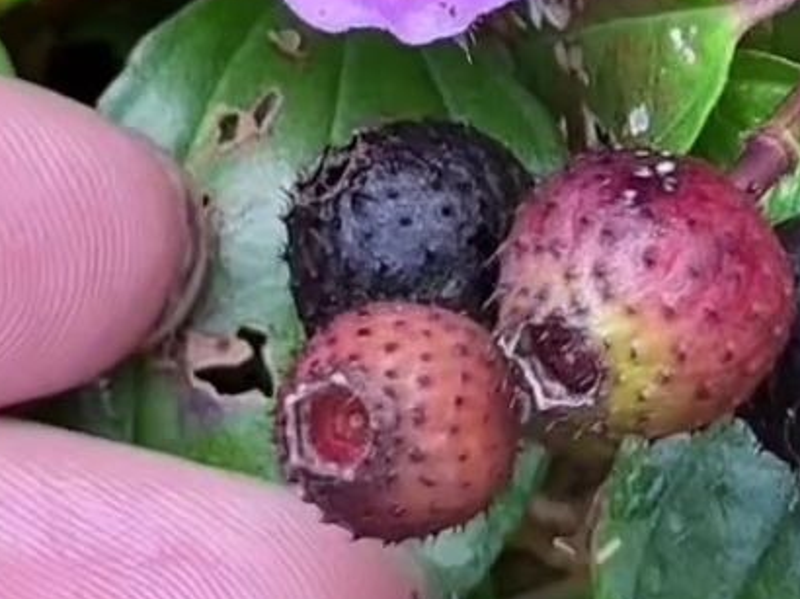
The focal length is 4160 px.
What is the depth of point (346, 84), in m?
0.186
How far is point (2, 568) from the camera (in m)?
0.177
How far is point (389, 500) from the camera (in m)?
0.155
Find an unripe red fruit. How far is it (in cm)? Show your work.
Location: (642, 295)
Endpoints: (502, 270), (793, 320)
Size in pixels = √((793 − 502)² + (320 − 270)²) = 295 px
Physical size ≈ 1.1 cm
Distance from the camera = focal length × physical size ÷ size in pixels = 4160 × 1.1 ÷ 295 = 15.5 cm
